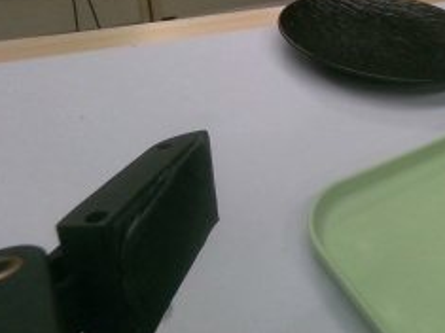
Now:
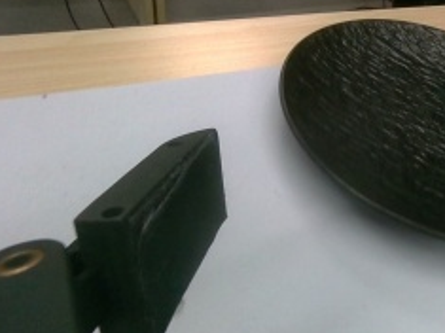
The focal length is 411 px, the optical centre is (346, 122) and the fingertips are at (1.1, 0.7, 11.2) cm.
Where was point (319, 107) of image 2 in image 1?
[305, 37]
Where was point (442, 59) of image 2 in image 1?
[388, 12]
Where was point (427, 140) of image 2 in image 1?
[380, 52]
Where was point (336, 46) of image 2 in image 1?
[312, 8]
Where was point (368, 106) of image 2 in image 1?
[339, 38]
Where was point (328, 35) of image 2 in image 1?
[306, 1]
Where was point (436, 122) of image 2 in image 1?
[386, 43]
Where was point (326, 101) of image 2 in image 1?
[310, 34]
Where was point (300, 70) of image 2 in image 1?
[290, 19]
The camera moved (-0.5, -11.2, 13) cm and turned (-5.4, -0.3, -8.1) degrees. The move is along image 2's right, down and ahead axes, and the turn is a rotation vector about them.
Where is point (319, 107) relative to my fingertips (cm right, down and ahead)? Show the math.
Same point in image 1: (305, 37)
Lens distortion: small
Without the rotation = (305, 37) rotated by (5.4, 0.3, 8.1) degrees = (322, -9)
Shift in y = -9 − 107 = -116 px
Pixels from centre = -9 − 122 = -131 px
Depth = (focal length × move down − pixels from centre × move ahead) ÷ shift = (411 × (-11.2) − (-131) × 13) ÷ (-116) = (-4603.2 − (-1703)) ÷ (-116) = -2900.2 ÷ (-116) = 25.0 cm
Right of the camera = (x − centre x) × depth ÷ focal length = (319 − 346) × 25.0 ÷ 411 = -1.6 cm
Down from the camera = (y − centre y) × depth ÷ focal length = (107 − 122) × 25.0 ÷ 411 = -0.9 cm
Offset = (right, down, depth) − fingertips = (-1.6, -0.9, 25.0) − (1.1, 0.7, 11.2) = (-2.7, -1.6, 13.8) cm
Between the fingers? no
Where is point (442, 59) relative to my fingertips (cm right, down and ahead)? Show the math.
Same point in image 1: (388, 12)
Lens distortion: small
Without the rotation = (388, 12) rotated by (5.4, 0.3, 8.1) degrees = (410, -23)
Shift in y = -23 − 59 = -82 px
Pixels from centre = -23 − 122 = -145 px
Depth = (focal length × move down − pixels from centre × move ahead) ÷ shift = (411 × (-11.2) − (-145) × 13) ÷ (-82) = (-4603.2 − (-1885)) ÷ (-82) = -2718.2 ÷ (-82) = 33.1 cm
Right of the camera = (x − centre x) × depth ÷ focal length = (442 − 346) × 33.1 ÷ 411 = 7.7 cm
Down from the camera = (y − centre y) × depth ÷ focal length = (59 − 122) × 33.1 ÷ 411 = -5.1 cm
Offset = (right, down, depth) − fingertips = (7.7, -5.1, 33.1) − (1.1, 0.7, 11.2) = (6.6, -5.8, 21.9) cm
Between the fingers? no
